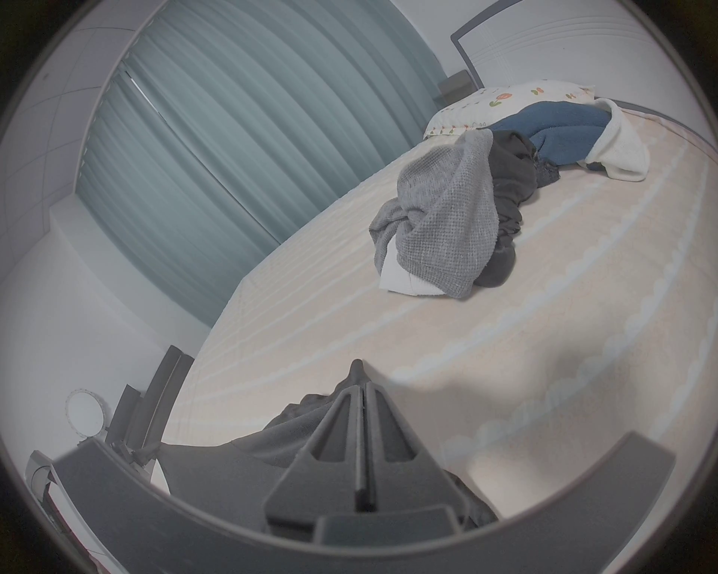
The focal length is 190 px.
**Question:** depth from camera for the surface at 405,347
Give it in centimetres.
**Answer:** approx. 19.4 centimetres

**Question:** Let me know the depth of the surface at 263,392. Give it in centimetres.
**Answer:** approx. 28.5 centimetres

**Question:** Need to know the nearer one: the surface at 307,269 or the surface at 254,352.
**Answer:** the surface at 254,352

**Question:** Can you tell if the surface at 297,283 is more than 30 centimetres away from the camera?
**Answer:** yes

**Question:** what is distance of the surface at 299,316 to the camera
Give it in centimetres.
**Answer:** approx. 37.8 centimetres

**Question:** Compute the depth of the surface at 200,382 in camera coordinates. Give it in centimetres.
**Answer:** approx. 54.5 centimetres

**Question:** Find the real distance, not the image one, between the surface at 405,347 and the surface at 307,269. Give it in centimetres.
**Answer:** approx. 41.0 centimetres

